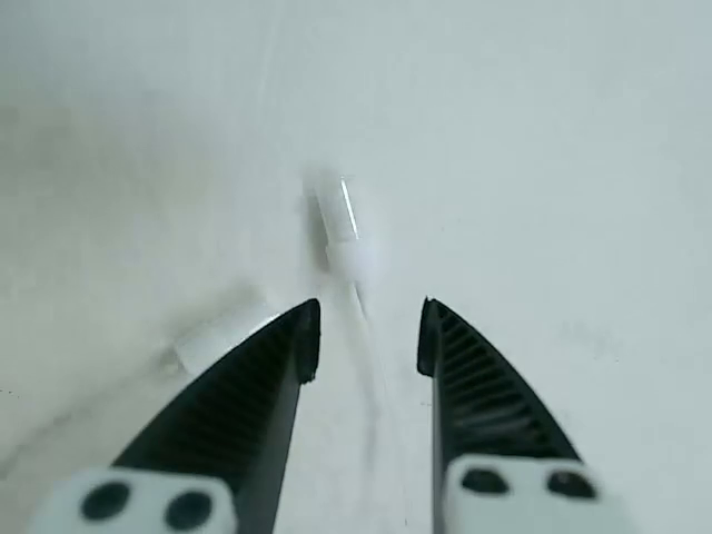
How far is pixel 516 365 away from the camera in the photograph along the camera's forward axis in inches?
10.26

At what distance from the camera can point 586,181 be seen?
0.913ft

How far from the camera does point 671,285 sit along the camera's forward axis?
290 mm

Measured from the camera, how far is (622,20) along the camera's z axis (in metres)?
0.296

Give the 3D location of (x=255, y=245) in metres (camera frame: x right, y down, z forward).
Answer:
(-0.053, -0.010, 0.230)

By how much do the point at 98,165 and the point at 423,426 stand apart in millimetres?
190

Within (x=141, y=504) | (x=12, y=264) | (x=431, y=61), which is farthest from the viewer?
(x=431, y=61)

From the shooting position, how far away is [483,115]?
263mm

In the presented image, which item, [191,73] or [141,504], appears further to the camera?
[191,73]

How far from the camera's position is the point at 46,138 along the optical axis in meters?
0.212

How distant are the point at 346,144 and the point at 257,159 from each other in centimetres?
4.3

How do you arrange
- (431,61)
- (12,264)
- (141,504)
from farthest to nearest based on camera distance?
(431,61) > (12,264) > (141,504)

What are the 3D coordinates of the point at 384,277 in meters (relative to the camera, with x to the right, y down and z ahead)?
(0.007, 0.005, 0.244)

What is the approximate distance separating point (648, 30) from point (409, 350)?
24.1 cm

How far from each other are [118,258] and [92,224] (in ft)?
0.058

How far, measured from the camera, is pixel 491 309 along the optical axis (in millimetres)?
257

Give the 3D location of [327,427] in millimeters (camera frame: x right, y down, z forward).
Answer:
(-20, 74, 234)

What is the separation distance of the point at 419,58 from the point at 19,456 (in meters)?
0.255

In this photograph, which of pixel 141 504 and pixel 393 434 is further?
pixel 393 434

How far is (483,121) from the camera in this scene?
0.863 ft

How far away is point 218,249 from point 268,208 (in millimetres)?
29

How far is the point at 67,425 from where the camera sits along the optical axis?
0.685 feet
